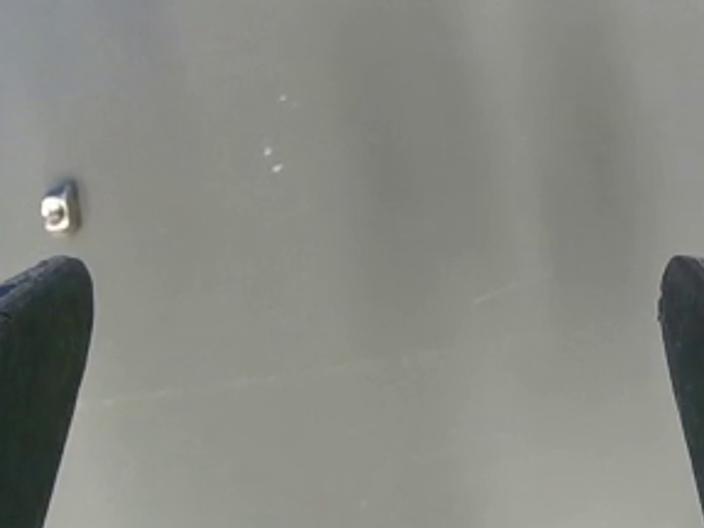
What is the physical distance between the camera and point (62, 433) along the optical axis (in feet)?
0.471

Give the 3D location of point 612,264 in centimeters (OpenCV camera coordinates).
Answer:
(6.6, 0.0, 24.2)

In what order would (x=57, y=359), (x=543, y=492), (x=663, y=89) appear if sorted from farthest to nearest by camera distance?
(x=543, y=492) → (x=663, y=89) → (x=57, y=359)

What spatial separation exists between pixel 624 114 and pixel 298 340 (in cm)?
10.5

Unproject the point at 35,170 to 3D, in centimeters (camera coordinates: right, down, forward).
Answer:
(-9.1, -2.7, 27.8)

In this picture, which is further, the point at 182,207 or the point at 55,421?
the point at 182,207

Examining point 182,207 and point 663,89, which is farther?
point 182,207

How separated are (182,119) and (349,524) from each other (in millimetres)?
119

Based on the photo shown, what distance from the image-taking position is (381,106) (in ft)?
0.824

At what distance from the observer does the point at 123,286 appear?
0.906 feet

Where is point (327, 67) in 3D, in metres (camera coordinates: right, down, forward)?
(-0.007, -0.052, 0.253)

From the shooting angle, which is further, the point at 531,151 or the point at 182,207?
the point at 182,207

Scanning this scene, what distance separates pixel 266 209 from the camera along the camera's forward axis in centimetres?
26.3

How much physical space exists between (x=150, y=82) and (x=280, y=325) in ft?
0.250

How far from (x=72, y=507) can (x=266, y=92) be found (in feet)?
0.435

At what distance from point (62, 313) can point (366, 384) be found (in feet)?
0.434

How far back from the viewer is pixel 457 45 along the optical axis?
244 millimetres

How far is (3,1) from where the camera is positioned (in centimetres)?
27.4

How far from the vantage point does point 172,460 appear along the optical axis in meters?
0.280

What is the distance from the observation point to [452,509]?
261mm

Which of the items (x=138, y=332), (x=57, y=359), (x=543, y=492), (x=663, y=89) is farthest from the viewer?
(x=138, y=332)

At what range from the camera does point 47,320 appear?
0.135m

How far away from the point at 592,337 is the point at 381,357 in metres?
0.055
